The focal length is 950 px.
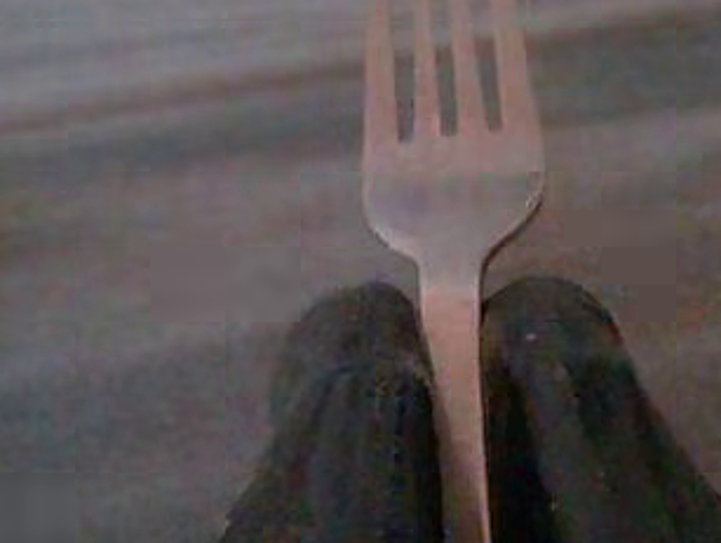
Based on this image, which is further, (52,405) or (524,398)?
(52,405)

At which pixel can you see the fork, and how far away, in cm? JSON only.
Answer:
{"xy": [452, 198], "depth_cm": 11.8}

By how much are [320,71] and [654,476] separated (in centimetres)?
16.5

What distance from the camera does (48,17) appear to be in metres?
0.251

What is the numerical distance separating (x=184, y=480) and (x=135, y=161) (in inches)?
3.31

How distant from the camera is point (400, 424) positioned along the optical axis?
7.2 cm

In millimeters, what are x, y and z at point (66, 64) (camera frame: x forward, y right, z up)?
(230, -71, 50)

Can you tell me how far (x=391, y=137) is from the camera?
0.428ft

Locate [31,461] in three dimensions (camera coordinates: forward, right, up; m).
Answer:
(0.138, -0.048, -0.028)

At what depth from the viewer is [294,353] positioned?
8.6 cm

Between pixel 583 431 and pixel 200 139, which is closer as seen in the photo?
pixel 583 431

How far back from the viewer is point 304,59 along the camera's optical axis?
221 mm

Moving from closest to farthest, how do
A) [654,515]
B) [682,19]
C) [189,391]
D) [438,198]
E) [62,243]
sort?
[654,515], [438,198], [189,391], [62,243], [682,19]

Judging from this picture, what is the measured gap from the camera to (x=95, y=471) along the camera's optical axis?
13.5cm

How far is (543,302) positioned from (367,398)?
24 mm

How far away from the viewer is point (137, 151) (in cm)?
19.7

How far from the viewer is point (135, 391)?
146 mm

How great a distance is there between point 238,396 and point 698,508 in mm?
89
